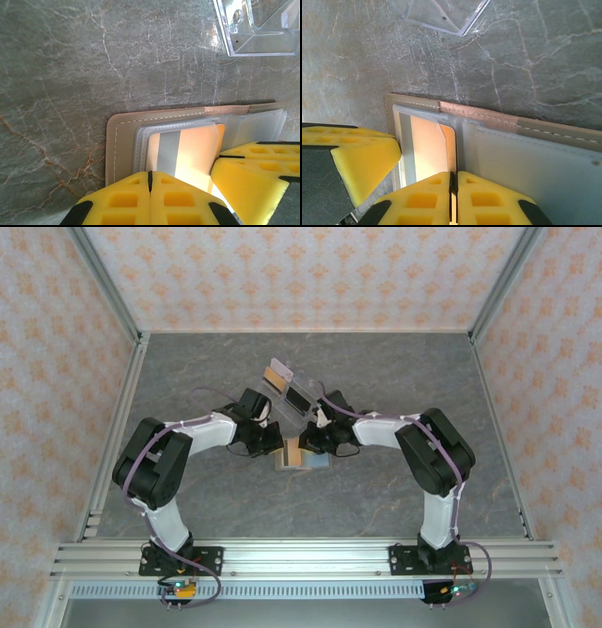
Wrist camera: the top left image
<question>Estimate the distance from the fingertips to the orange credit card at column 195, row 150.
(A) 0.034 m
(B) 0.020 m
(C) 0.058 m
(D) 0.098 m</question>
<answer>A</answer>
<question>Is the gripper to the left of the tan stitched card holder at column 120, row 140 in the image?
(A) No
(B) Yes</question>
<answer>A</answer>
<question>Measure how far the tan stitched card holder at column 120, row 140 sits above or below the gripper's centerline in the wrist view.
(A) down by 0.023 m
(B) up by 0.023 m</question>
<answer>B</answer>
